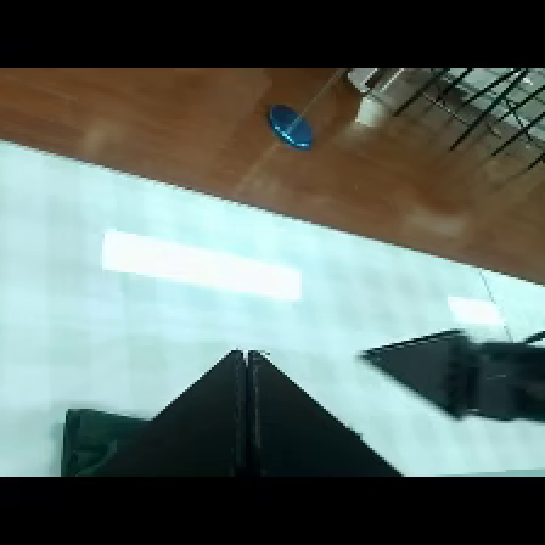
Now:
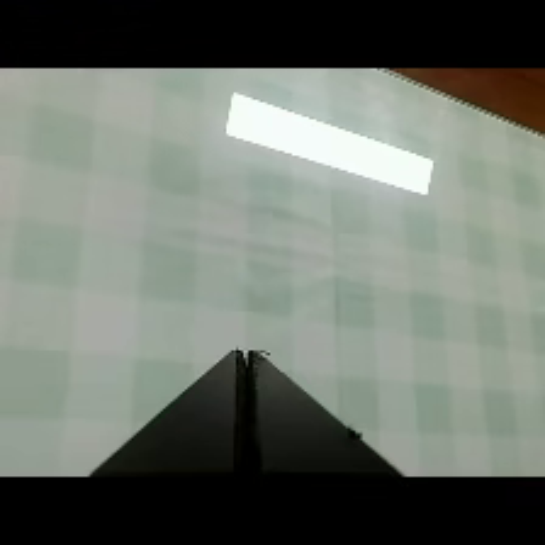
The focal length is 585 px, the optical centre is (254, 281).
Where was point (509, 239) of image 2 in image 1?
[282, 297]
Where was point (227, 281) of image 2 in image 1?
[29, 343]
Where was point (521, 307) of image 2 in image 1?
[297, 347]
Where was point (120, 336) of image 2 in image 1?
out of view
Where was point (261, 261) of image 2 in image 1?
[60, 327]
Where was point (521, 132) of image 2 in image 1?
[285, 219]
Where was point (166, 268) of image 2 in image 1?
out of view
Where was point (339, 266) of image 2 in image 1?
[130, 326]
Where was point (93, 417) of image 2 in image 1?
out of view
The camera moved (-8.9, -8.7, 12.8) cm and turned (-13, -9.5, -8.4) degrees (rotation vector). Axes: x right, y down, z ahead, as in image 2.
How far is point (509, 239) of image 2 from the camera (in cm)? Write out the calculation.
In image 1: (282, 297)
Lens distortion: small
Corrected for the turn = (282, 297) rotated by (13, 9.5, 8.4) degrees = (390, 173)
Shift in x = 390 − 509 = -119 px
Pixels from centre = 390 − 254 = 136 px
Depth = (focal length × move right − pixels from centre × move ahead) ÷ shift = (585 × (-8.9) − 136 × 12.8) ÷ (-119) = (-5206.5 − 1740.8) ÷ (-119) = -6947.3 ÷ (-119) = 58.4 cm
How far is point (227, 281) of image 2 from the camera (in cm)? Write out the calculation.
In image 1: (29, 343)
Lens distortion: small
Corrected for the turn = (29, 343) rotated by (13, 9.5, 8.4) degrees = (137, 185)
Shift in y = 185 − 281 = -96 px
Pixels from centre = 185 − 281 = -96 px
Depth = (focal length × move down − pixels from centre × move ahead) ÷ shift = (585 × (-8.7) − (-96) × 12.8) ÷ (-96) = (-5089.5 − (-1228.8)) ÷ (-96) = -3860.7 ÷ (-96) = 40.2 cm
